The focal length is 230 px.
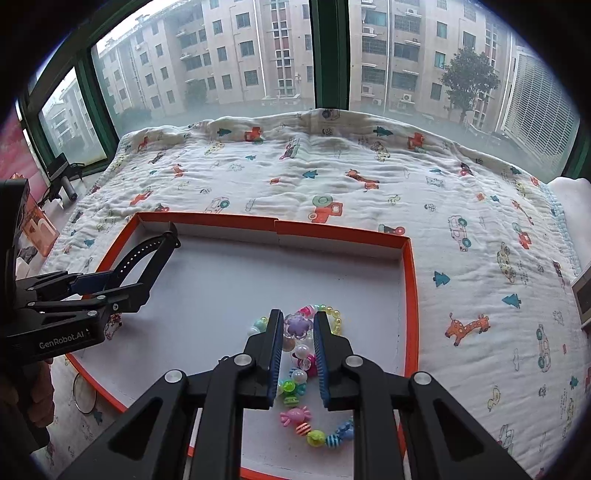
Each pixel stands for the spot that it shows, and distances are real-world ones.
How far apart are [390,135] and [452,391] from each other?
347 millimetres

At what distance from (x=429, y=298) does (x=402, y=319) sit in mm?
40

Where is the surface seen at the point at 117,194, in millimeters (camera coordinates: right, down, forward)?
(-334, -113, 314)

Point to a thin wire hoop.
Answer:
(85, 393)

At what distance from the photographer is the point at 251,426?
120 millimetres

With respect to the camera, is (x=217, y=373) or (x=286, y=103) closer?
(x=217, y=373)

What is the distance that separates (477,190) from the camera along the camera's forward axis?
242mm

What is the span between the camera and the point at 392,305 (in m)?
0.168

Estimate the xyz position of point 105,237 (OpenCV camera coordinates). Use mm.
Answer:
(-292, -28, 255)

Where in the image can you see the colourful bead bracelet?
(296,384)

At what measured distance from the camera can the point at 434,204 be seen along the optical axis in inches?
9.29

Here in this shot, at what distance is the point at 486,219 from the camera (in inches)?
8.36

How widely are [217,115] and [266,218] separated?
0.344 m

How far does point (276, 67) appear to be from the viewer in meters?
0.293

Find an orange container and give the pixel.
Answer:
[37, 229]

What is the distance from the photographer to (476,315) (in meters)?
0.152

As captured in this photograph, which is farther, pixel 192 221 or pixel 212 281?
pixel 192 221

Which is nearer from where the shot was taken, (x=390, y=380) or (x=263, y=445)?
(x=390, y=380)

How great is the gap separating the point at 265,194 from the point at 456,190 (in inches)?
10.15

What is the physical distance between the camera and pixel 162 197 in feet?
0.920
